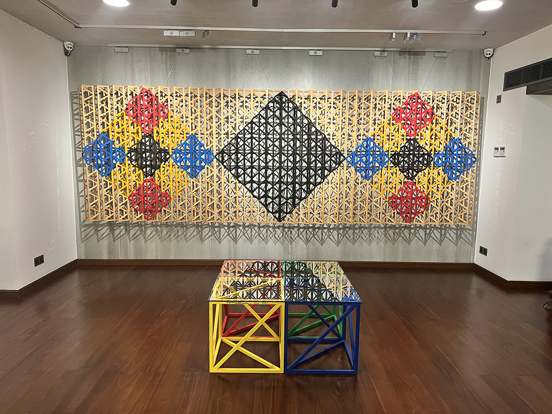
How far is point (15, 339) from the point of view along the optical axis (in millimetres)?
3125

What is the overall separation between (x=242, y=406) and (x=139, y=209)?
3431 mm

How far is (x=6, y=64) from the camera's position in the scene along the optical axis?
153 inches

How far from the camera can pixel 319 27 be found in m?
4.26

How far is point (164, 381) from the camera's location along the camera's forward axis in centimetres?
258

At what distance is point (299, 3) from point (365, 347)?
10.1 ft

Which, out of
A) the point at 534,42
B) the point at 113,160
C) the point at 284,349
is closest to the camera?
the point at 284,349

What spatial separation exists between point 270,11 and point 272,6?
127 millimetres

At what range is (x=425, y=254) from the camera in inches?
213

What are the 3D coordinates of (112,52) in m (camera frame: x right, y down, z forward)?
(-2.14, -2.03, 5.04)

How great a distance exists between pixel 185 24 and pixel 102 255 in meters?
3.24

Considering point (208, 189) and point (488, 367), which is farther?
point (208, 189)

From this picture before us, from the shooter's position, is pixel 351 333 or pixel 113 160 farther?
pixel 113 160

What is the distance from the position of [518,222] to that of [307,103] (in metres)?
2.93

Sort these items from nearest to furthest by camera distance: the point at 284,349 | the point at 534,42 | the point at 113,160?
1. the point at 284,349
2. the point at 534,42
3. the point at 113,160

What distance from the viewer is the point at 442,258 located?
213 inches

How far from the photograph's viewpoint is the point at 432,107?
5070 mm

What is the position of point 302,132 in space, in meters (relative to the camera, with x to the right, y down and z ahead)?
(0.35, -0.98, 5.10)

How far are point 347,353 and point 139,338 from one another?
1.69 meters

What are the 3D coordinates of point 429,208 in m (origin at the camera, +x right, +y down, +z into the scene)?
(2.09, 0.02, 5.22)

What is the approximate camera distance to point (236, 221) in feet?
16.9

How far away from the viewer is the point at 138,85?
5.11 m

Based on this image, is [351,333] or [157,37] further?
[157,37]
